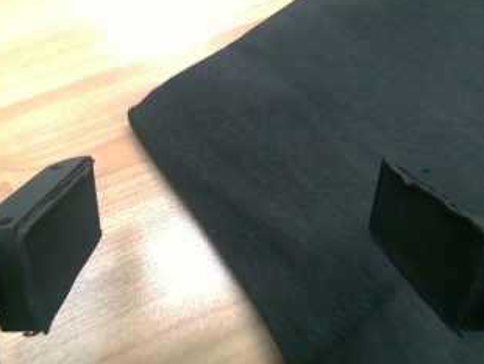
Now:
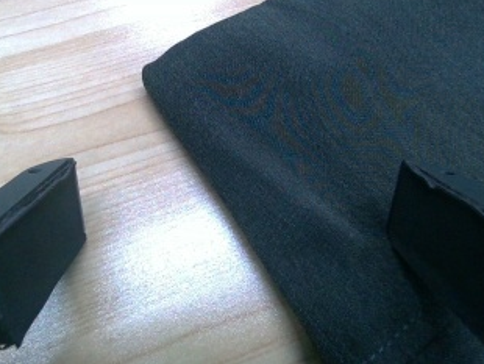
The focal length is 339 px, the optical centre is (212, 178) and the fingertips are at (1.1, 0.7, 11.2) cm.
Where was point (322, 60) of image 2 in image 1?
[276, 91]
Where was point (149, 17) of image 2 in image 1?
[132, 62]
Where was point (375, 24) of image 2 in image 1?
[321, 60]
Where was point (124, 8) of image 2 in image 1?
[110, 54]
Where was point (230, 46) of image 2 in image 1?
[200, 87]
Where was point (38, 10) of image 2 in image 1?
[38, 60]
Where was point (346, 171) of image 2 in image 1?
[299, 183]
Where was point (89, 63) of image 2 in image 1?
[83, 105]
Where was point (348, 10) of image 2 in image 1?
[298, 49]
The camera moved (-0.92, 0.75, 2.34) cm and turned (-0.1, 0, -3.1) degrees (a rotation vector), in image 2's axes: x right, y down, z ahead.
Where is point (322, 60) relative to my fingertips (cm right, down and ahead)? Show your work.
Match in image 1: (276, 91)
Lens distortion: small
Without the rotation = (276, 91) rotated by (0.1, 0, 3.1) degrees = (281, 94)
Disparity in x = 281 - 322 = -41 px
Pixels from centre = 281 - 212 = 69 px
Depth = (focal length × move right - pixels from centre × move ahead) / disparity = (339 × (-0.92) - 69 × 2.34) / (-41) = (-311.88 - 161.46) / (-41) = -473.34 / (-41) = 11.5 cm
Right of the camera = (x - centre x) × depth / focal length = (322 - 212) × 11.5 / 339 = 3.7 cm
Down from the camera = (y - centre y) × depth / focal length = (60 - 178) × 11.5 / 339 = -4.0 cm
From the fingertips = (right, down, depth) - fingertips = (3.7, -4.0, 11.5) - (1.1, 0.7, 11.2) = (2.6, -4.7, 0.3) cm
If I closed now, would that point be between the fingertips? no
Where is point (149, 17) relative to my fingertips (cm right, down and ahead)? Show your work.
Match in image 1: (132, 62)
Lens distortion: small
Without the rotation = (132, 62) rotated by (0.1, 0, 3.1) degrees = (138, 57)
Disparity in y = 57 - 17 = 40 px
Pixels from centre = 57 - 178 = -121 px
Depth = (focal length × move down - pixels from centre × move ahead) / disparity = (339 × 0.75 - (-121) × 2.34) / 40 = (254.25 - (-283.14)) / 40 = 537.39 / 40 = 13.4 cm
Right of the camera = (x - centre x) × depth / focal length = (149 - 212) × 13.4 / 339 = -2.5 cm
Down from the camera = (y - centre y) × depth / focal length = (17 - 178) × 13.4 / 339 = -6.4 cm
From the fingertips = (right, down, depth) - fingertips = (-2.5, -6.4, 13.4) - (1.1, 0.7, 11.2) = (-3.6, -7.1, 2.2) cm
If I closed now, would that point be between the fingertips? no
